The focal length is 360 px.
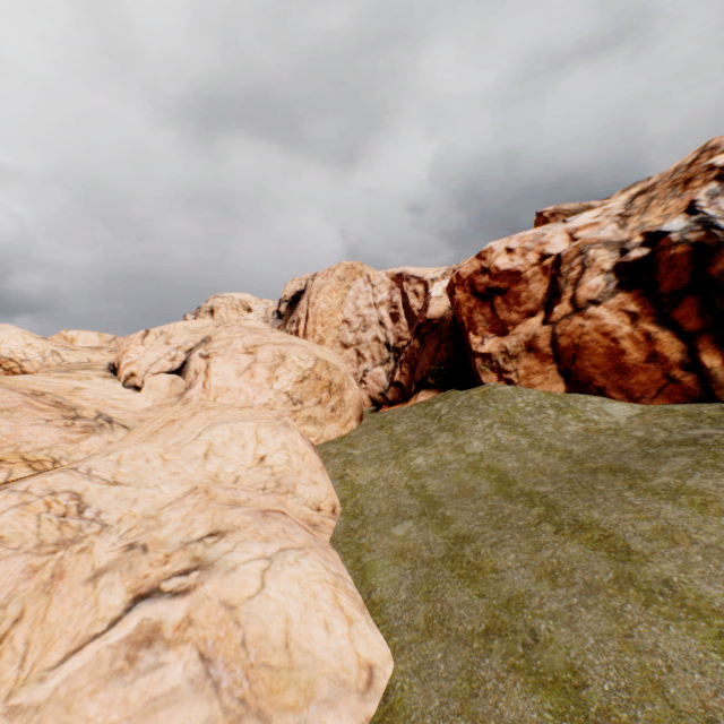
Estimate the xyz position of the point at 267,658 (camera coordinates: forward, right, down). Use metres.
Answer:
(6.97, -1.82, 5.72)

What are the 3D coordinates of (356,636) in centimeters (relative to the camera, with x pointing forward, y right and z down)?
(788, -11, 597)

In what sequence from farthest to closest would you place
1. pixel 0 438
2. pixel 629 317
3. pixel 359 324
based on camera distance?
pixel 359 324
pixel 629 317
pixel 0 438

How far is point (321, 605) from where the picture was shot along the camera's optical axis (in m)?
8.26

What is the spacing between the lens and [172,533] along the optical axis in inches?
374

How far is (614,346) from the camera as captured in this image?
19.8 meters

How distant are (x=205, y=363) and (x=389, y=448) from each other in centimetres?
1691

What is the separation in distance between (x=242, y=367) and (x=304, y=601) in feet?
70.3

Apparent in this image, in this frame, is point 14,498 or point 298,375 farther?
point 298,375

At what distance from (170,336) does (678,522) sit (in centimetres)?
3358

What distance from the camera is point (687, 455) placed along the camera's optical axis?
12.5 meters

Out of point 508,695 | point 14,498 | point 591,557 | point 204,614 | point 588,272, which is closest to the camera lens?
point 508,695

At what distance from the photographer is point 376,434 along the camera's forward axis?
24344 millimetres

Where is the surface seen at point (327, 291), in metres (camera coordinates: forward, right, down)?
(68.44, -6.52, -13.37)

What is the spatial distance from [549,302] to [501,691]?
71.8 ft

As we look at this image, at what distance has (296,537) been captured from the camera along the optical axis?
33.9ft

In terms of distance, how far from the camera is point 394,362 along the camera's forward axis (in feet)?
181

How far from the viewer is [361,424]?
2992 centimetres

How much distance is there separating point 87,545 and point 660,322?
24878mm

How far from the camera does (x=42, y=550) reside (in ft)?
27.5

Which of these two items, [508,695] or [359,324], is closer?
[508,695]

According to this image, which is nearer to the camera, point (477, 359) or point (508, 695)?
point (508, 695)

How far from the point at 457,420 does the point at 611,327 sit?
9.90 metres
